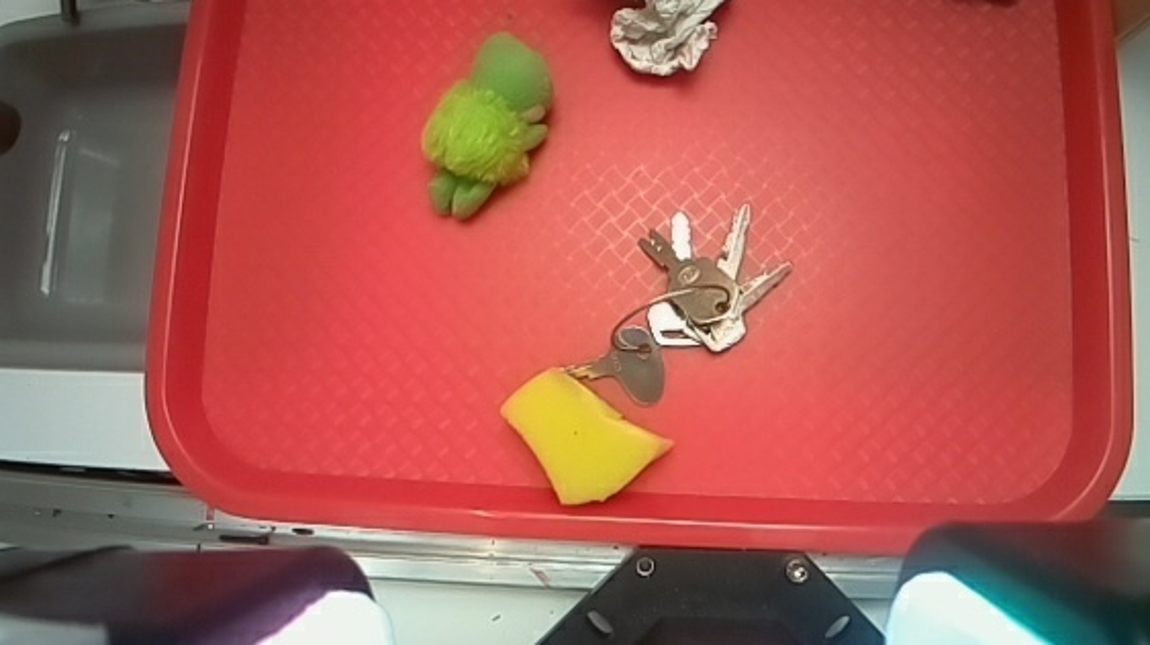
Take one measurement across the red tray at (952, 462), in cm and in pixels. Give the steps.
Actual size ≈ 43.2 cm
Edge pixels: (171, 172), (1124, 217)
Size in the image = sqrt((1124 - 171)^2 + (217 - 172)^2) = 954 px
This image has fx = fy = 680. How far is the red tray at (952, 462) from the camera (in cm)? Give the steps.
Depth = focal length * actual size / size in the image = 680 * 43.2 / 954 = 30.8 cm
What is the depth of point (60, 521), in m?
0.311
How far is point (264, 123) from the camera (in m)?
0.309
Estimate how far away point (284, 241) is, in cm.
30.3
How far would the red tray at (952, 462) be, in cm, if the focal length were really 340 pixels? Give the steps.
Depth = focal length * actual size / size in the image = 340 * 43.2 / 954 = 15.4 cm
